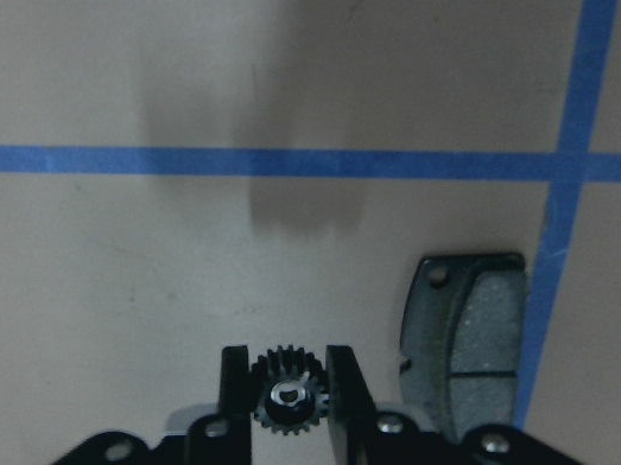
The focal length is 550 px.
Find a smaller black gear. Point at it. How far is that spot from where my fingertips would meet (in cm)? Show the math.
Where the fingertips would meet: pixel (286, 379), depth ≈ 16.0 cm
Smaller black gear: pixel (290, 375), depth ≈ 14.0 cm
Ahead = object depth − fingertip depth = 14.0 − 16.0 = -2.0 cm
Right of the fingertips ≈ -0.1 cm
Down from the fingertips ≈ -0.9 cm
Total distance = √(ahead² + right² + down²) = √((-2.0)² + (-0.1)² + (-0.9)²) = 2.2 cm
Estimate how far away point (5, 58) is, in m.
0.174
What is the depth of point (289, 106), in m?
0.175
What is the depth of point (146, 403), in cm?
22.5
